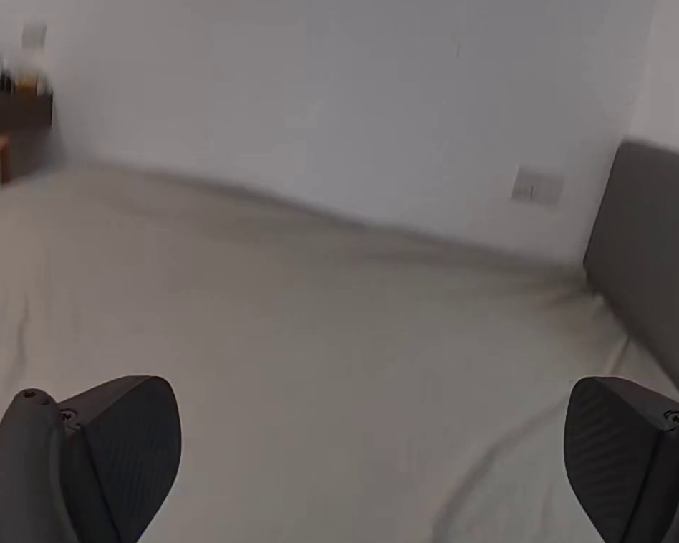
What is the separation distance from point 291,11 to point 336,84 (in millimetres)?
294

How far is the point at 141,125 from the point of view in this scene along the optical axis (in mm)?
1386

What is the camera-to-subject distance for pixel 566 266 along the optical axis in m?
1.33

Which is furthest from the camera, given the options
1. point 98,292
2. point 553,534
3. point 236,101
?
point 236,101

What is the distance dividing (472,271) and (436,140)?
1.471 ft

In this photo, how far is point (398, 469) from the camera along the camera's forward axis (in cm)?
54.6

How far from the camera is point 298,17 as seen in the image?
1140mm

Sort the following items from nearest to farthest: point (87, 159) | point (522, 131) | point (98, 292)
1. point (98, 292)
2. point (522, 131)
3. point (87, 159)

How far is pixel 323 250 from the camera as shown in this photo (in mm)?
1149

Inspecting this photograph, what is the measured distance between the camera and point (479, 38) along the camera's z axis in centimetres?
108.4

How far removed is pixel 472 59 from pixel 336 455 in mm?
1171

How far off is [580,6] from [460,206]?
0.82 meters

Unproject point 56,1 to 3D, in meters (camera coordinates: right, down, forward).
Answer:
(-1.268, -1.069, 1.202)

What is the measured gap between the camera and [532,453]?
0.58 meters

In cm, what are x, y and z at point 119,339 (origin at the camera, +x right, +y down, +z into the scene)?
(-39.1, 13.3, 66.5)

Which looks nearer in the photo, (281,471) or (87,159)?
(281,471)

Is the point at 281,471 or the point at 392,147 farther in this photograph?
the point at 392,147

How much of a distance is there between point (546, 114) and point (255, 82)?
997mm

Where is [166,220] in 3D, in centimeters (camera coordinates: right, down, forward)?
(-50.8, -13.4, 111.9)

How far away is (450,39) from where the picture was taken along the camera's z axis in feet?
3.61

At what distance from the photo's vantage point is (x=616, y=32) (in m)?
0.98

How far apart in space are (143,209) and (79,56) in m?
0.84

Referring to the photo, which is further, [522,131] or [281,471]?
[522,131]
